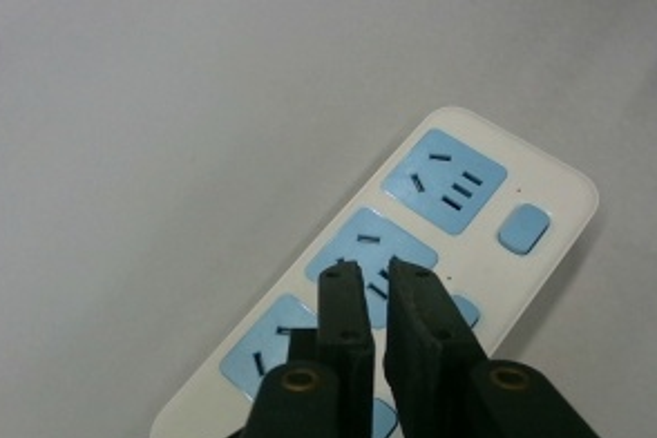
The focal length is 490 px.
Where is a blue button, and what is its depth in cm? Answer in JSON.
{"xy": [524, 229], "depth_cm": 16.4}
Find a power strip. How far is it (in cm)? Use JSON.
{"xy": [472, 206], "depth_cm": 17.1}
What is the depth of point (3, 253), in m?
0.218
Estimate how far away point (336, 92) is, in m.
0.234
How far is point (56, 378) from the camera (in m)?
0.193
